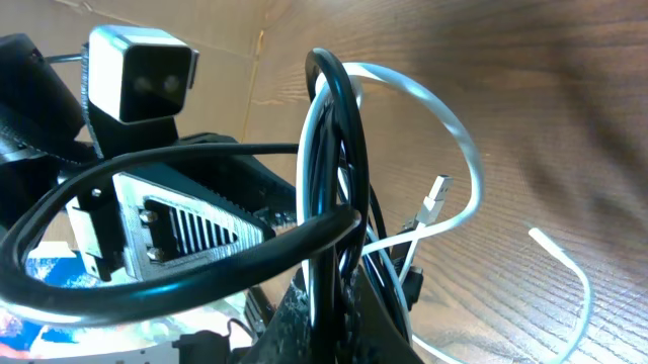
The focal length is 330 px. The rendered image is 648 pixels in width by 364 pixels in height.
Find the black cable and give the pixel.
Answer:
[326,152]

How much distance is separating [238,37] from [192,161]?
2.872 feet

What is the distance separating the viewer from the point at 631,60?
18.5 cm

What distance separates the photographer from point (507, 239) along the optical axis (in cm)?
23.4

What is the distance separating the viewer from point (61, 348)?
2.761 ft

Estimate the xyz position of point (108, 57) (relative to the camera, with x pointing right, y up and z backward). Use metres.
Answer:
(-0.096, 0.056, -0.148)

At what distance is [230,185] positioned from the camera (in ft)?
0.639

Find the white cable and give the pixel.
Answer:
(444, 120)

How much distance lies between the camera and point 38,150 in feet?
0.631

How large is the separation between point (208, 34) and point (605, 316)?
99.3 centimetres

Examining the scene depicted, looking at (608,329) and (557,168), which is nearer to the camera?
(608,329)

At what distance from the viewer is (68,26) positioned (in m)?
0.783

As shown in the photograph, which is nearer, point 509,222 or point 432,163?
point 509,222

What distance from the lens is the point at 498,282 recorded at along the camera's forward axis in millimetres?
235

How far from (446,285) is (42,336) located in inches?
40.62

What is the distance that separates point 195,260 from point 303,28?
2.025ft

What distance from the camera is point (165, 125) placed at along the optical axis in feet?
0.619

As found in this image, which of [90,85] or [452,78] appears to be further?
[452,78]

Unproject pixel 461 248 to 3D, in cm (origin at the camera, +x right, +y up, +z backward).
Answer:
(11.4, -5.5, -26.7)
